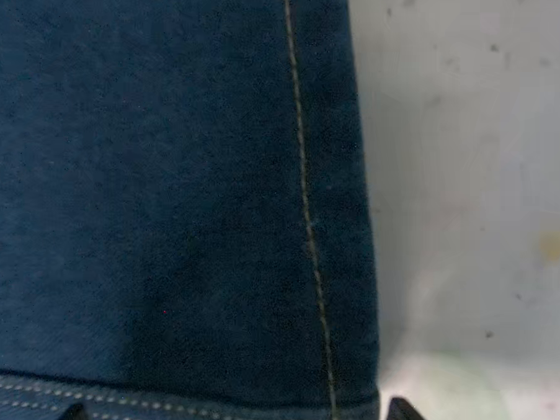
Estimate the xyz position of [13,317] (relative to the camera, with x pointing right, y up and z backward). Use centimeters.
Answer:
(-7.3, -2.7, -10.8)

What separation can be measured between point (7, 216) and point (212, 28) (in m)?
0.068

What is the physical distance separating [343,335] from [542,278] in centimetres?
5.0

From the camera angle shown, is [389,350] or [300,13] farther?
[389,350]

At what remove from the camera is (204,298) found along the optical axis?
0.360ft

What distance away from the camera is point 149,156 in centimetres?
9.9

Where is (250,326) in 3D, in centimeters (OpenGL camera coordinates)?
(-0.8, -2.8, -11.1)

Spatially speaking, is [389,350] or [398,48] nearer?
[398,48]

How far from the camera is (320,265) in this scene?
10.8cm

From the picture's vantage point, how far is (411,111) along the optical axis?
10.3 centimetres

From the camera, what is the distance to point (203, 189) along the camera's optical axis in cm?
10.3

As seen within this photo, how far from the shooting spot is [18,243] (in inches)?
4.03

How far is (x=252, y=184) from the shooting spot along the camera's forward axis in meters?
0.103

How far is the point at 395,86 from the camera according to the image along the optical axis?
0.332 ft

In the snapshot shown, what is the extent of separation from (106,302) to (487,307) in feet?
0.320

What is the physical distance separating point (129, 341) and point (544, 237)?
0.350 feet

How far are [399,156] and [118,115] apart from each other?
0.068 m

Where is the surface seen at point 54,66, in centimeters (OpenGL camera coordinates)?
(-5.3, 3.2, -9.1)

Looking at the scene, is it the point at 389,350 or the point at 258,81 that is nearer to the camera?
the point at 258,81

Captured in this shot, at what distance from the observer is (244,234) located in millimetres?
106

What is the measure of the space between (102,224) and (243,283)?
3.9 cm
